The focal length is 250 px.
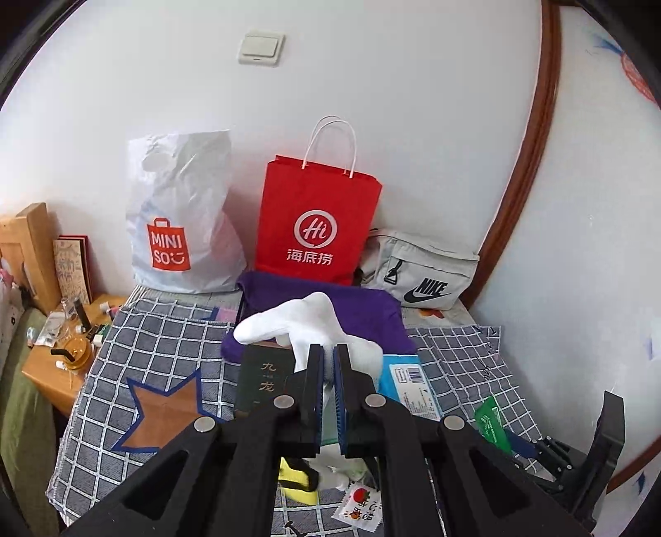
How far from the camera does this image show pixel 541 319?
53.3cm

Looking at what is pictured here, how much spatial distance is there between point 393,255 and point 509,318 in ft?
1.534

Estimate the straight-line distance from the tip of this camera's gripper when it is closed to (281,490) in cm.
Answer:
24.6

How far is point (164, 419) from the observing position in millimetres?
266

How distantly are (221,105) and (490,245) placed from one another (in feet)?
2.859

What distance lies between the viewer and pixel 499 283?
711mm

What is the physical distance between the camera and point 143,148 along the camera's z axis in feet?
0.921

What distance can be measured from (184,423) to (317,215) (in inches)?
16.84

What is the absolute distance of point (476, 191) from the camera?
2.061 ft

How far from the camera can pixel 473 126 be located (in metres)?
0.503

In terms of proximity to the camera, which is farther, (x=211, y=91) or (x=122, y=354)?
(x=211, y=91)

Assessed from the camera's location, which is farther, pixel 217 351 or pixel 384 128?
pixel 384 128

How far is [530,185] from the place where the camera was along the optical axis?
55.9 centimetres

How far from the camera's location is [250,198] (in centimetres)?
54.7

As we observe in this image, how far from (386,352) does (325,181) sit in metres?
0.345

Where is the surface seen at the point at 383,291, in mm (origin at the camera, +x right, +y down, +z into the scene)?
(136, 11, 595)

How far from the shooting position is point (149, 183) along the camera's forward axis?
30.5 centimetres

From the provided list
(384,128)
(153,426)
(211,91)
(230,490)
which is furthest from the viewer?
(384,128)

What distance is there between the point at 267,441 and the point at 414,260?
57.3 centimetres

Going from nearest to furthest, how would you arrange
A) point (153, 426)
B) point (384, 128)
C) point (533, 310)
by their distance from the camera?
point (153, 426)
point (384, 128)
point (533, 310)

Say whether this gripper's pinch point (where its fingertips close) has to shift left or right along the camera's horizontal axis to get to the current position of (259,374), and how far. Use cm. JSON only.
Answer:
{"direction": "left", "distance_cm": 8.9}

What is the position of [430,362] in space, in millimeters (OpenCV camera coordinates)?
(220, 160, 490)

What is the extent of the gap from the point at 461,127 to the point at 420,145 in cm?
14.6

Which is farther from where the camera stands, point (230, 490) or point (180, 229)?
point (180, 229)

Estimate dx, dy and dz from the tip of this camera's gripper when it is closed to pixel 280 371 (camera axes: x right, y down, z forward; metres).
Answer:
(-0.063, 0.080, 0.199)

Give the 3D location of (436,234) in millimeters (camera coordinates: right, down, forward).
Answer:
(329, -156, 698)

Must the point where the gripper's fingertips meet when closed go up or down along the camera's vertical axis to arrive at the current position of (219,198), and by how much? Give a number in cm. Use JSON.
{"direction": "up", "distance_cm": 18.0}
